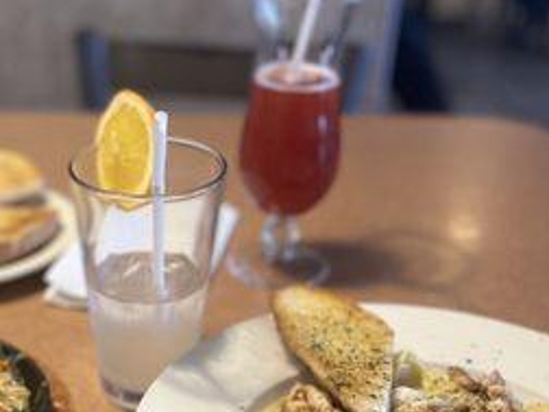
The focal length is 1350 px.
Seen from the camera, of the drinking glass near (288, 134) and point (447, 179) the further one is point (447, 179).
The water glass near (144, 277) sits 0.746 m from the camera.
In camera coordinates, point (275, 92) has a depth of 0.850 m.
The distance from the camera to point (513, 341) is 0.750 m.
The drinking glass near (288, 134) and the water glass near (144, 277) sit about 0.171 m from each other.
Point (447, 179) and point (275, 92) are 0.230 m apart.
